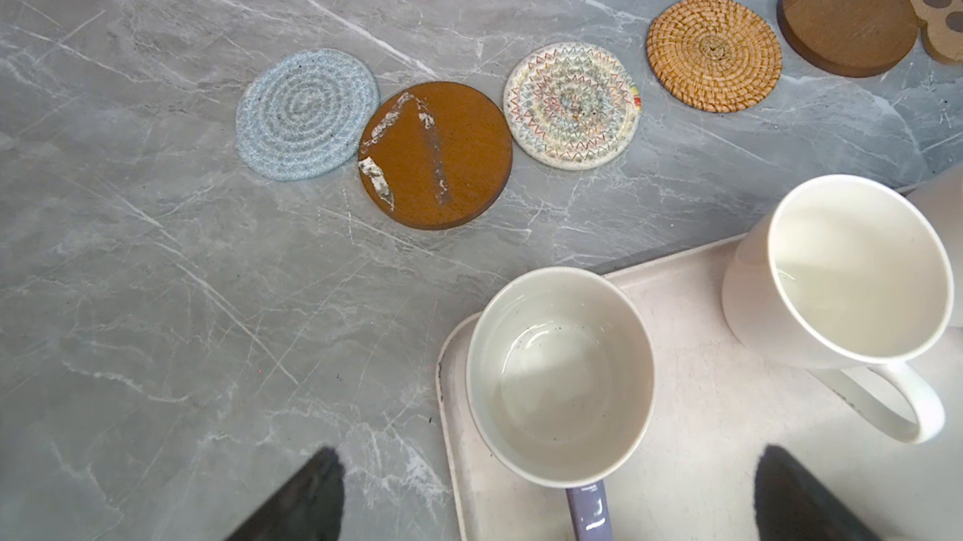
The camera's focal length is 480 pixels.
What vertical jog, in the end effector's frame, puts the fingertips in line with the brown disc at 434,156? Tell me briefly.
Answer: Shift 0.036 m down.
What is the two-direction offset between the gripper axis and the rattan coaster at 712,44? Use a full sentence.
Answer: The offset is 0.135 m to the right and 0.023 m up.
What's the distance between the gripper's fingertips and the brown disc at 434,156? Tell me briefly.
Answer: Distance is 0.272 m.
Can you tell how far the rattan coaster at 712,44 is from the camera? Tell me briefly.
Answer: The rattan coaster at 712,44 sits about 0.386 m away.
